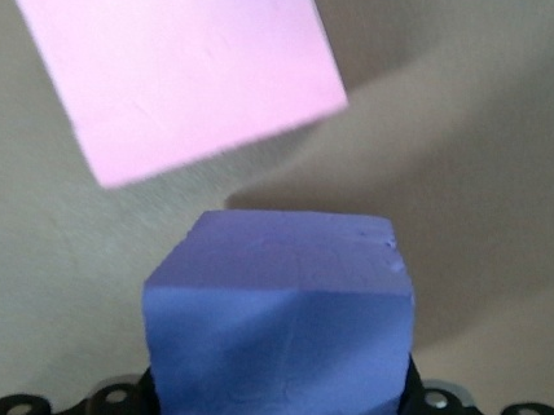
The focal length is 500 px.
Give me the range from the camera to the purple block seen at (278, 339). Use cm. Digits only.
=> 11.5
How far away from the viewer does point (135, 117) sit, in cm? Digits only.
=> 11.2
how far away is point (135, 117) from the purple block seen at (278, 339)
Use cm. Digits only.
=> 5.9
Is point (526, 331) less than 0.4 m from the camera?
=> yes
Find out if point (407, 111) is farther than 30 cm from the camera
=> no
